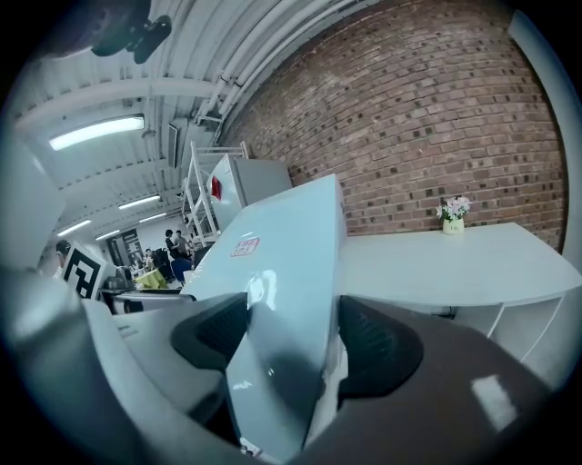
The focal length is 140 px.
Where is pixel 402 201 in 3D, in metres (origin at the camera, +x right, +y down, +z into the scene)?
(0.671, -0.171, 0.703)

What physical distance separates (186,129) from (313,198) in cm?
238.5

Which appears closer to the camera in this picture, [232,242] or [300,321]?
[300,321]

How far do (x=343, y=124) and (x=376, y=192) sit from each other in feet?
1.705

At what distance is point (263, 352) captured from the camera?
2.76 inches

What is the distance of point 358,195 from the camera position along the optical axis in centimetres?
88.1

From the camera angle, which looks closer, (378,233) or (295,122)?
(378,233)

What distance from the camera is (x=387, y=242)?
719 mm

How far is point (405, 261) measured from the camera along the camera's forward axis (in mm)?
494

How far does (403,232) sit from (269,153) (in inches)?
53.48

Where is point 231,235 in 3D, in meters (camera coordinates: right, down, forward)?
(-0.089, 0.010, 0.189)

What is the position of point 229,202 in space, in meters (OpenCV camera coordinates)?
(-0.420, -0.174, 0.857)

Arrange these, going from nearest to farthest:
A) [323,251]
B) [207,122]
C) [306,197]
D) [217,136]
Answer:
1. [323,251]
2. [306,197]
3. [207,122]
4. [217,136]

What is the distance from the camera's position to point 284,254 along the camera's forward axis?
0.388ft

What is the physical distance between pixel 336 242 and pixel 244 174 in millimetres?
872

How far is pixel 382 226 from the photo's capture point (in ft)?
2.729

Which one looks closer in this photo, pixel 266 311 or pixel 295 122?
pixel 266 311

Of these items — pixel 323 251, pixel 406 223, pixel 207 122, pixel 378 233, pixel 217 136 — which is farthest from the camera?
pixel 217 136

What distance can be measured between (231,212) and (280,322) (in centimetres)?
90.8

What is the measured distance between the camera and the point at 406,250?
0.564 meters

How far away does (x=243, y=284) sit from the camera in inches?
4.52

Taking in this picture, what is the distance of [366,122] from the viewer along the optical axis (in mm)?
681

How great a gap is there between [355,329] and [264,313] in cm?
6.4
